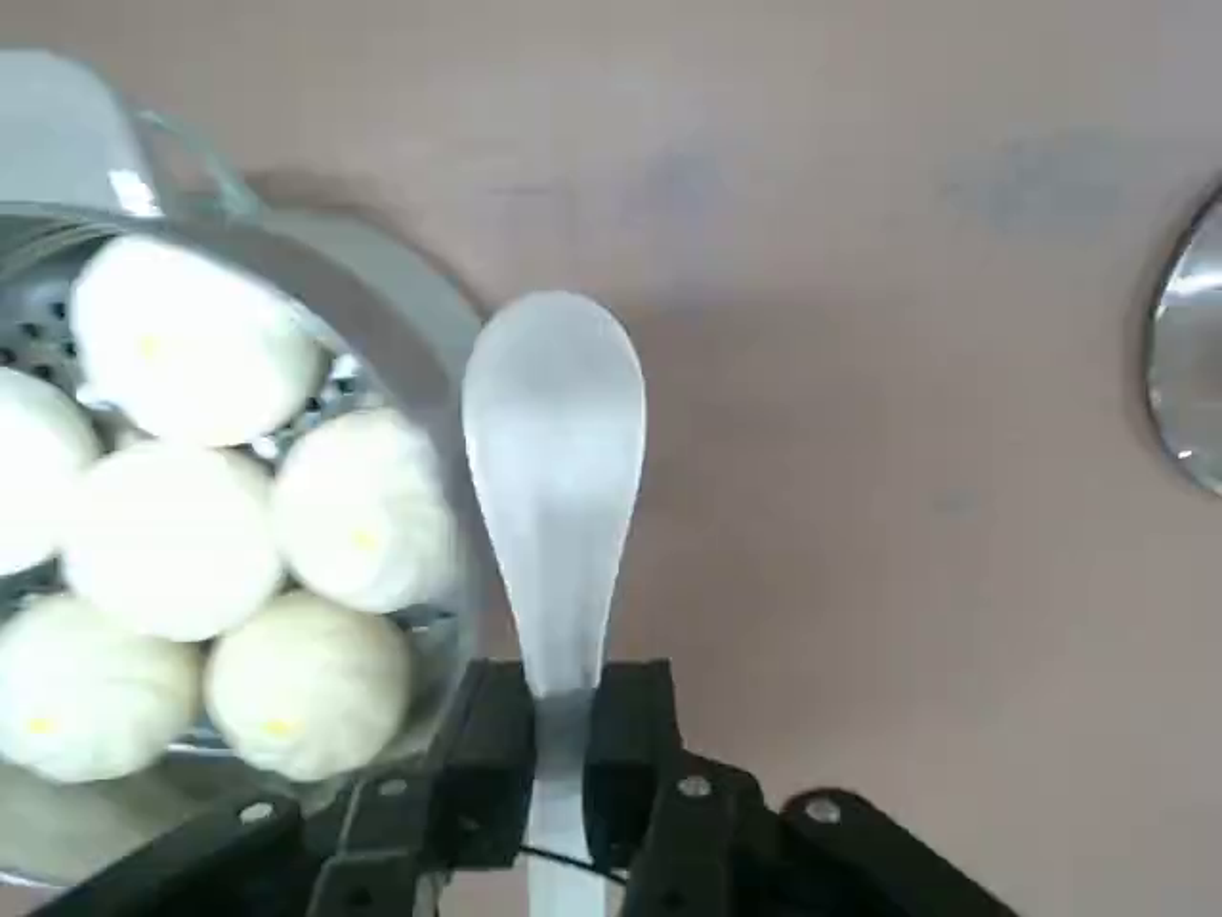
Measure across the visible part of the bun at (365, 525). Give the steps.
Real size ≈ 7.4 cm
Edge pixels: (335, 418), (389, 611)
Apparent size = √((389 - 335)² + (611 - 418)²) = 200 px
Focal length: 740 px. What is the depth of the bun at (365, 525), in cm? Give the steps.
Distance from the camera = focal length · real size / apparent size = 740 · 7.4 / 200 = 27.4 cm
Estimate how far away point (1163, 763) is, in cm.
54.5
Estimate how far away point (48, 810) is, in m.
0.288
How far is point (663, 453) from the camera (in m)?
0.446
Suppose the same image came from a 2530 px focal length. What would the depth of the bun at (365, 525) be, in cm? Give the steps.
Distance from the camera = focal length · real size / apparent size = 2530 · 7.4 / 200 = 93.6 cm
